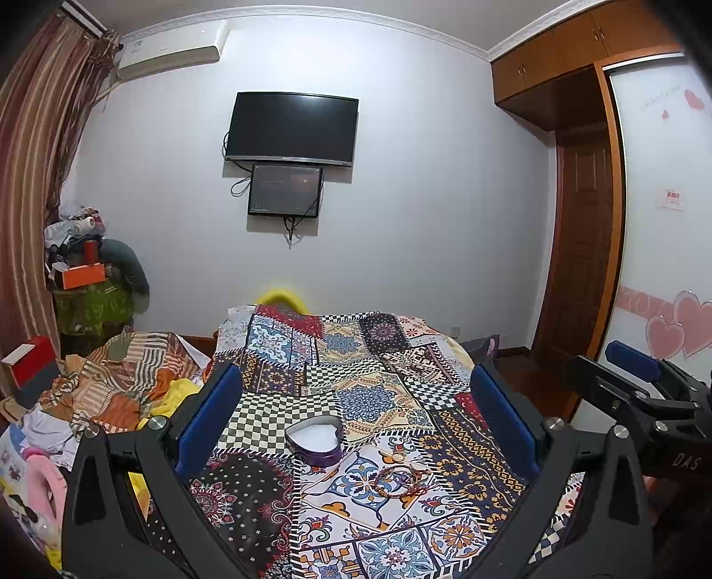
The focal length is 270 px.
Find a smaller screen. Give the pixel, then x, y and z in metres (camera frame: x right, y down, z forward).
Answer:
(285, 190), at (-0.387, -0.518, 1.378)

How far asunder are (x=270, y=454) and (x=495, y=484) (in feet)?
1.144

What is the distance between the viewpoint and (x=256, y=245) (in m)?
1.475

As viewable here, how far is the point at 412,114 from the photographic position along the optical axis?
1.468 m

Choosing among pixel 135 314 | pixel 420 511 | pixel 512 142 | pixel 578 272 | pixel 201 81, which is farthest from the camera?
pixel 512 142

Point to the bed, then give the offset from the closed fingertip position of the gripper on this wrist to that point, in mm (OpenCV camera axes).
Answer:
(401, 356), offset (139, 187, 713)

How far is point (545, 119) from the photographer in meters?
1.488

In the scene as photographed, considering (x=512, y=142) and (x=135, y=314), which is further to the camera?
(x=512, y=142)

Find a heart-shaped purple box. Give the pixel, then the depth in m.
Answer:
(315,442), 0.384 m

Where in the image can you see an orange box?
(85,275)

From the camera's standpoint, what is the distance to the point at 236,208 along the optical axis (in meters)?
1.403

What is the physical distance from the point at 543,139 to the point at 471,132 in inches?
33.41

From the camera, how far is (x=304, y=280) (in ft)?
5.187

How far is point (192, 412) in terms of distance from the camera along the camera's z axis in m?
0.073

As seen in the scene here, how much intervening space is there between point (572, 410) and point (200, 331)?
7.165 feet

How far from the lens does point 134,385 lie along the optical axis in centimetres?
67.5

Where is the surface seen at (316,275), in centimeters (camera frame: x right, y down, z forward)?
(-23.8, -6.6, 158.9)

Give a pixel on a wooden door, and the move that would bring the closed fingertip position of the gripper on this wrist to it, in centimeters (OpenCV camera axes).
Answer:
(583, 250), offset (164.1, -30.3, 134.0)

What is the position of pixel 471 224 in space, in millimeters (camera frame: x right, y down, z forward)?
(770, -423, 1713)

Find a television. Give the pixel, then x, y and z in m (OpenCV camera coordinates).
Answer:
[292, 128], at (-0.360, -0.875, 1.302)

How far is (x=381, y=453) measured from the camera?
359 mm

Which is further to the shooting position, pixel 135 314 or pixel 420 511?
pixel 135 314

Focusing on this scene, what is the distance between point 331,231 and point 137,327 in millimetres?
1466
